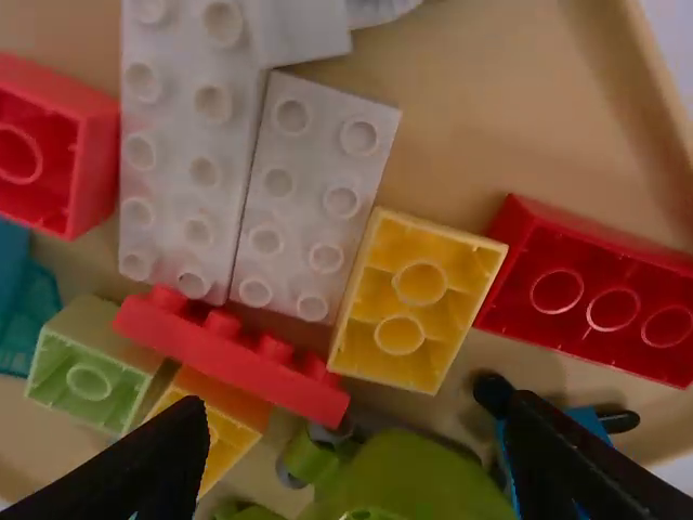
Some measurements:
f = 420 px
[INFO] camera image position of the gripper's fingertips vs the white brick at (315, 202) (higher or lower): Lower
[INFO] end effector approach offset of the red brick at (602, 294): 2.0 centimetres
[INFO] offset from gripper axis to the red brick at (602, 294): Right by 6.1 centimetres, up by 2.0 centimetres
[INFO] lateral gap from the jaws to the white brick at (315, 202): Left by 1.1 centimetres
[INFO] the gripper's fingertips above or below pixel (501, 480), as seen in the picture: Above
